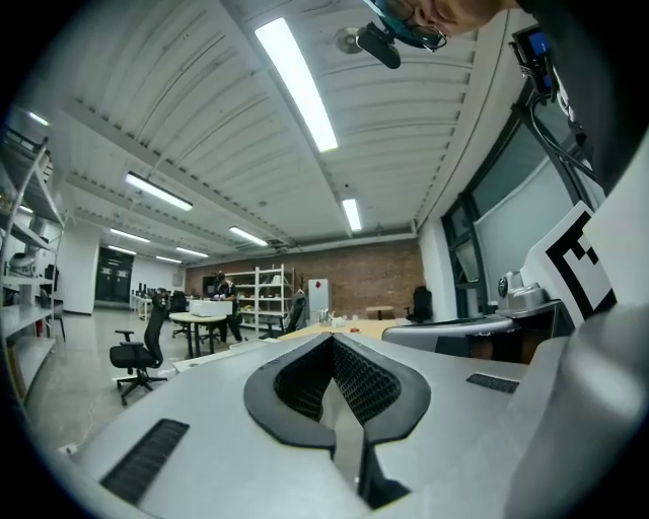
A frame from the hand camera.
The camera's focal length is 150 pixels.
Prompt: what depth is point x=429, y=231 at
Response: Roughly 3.09 meters from the viewpoint.

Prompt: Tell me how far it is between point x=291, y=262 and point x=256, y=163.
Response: ~3.45 meters

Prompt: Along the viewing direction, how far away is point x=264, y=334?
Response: Point x=264, y=334 sits about 3.97 meters away.

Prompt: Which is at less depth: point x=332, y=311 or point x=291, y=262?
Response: Point x=332, y=311 sits closer.

